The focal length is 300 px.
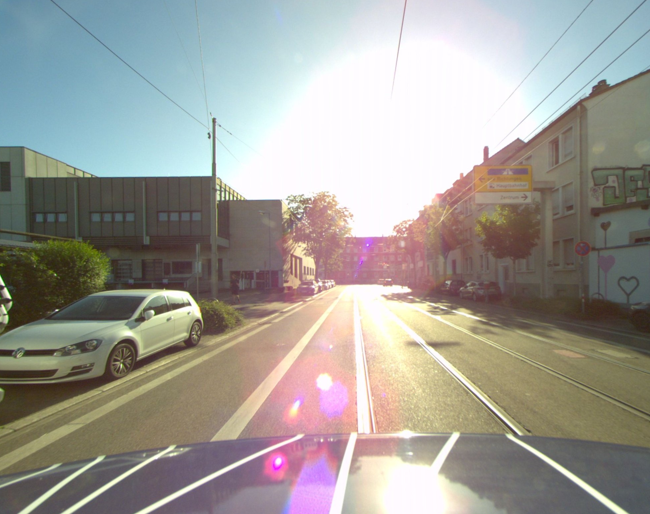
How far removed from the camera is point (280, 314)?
15.7 metres

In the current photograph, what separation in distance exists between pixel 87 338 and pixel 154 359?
1.39 meters

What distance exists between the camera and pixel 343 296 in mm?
27080

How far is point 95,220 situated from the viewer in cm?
4068

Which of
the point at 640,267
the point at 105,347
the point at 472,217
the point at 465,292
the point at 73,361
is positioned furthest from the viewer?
the point at 472,217

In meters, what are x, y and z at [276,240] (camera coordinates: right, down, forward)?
(-6.04, -1.95, 40.05)

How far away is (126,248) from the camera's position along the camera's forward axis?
39.8m

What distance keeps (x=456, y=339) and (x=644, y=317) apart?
594cm

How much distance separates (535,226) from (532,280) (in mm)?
4889

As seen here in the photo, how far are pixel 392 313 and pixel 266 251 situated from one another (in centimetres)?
2839

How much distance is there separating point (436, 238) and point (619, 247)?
54.5 feet

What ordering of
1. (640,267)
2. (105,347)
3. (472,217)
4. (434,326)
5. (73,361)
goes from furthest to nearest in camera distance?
(472,217), (640,267), (434,326), (105,347), (73,361)

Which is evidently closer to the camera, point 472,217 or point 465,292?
point 465,292

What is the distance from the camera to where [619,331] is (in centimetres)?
876

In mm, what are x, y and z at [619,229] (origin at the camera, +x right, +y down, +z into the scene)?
(13857, -1312, 13040)

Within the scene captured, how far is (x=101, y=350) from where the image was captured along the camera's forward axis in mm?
5071

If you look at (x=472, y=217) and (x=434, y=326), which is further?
(x=472, y=217)

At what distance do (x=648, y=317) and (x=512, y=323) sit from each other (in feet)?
11.7

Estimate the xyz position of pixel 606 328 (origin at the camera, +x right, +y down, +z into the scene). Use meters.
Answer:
(9.76, 2.45, 9.35)

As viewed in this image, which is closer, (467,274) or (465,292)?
(465,292)

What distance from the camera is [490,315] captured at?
41.8 feet

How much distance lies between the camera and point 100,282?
10440 millimetres

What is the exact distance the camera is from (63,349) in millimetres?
4843
